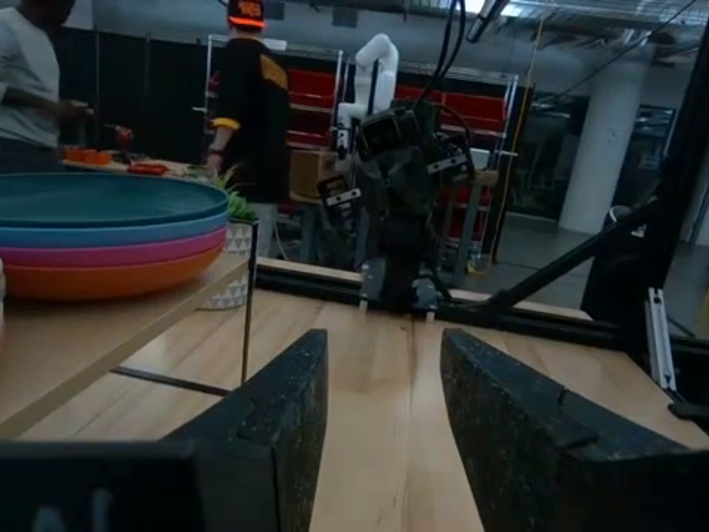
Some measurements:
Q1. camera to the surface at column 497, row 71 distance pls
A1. ~452.9 cm

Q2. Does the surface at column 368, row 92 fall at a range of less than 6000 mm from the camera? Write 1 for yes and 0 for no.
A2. 1

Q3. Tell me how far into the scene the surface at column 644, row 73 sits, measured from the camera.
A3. ~452.5 cm

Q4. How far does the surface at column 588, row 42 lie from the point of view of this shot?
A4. ~449.2 cm

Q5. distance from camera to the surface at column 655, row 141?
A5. ~462.1 cm

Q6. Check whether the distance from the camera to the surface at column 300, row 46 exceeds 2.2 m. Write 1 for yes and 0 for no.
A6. 1

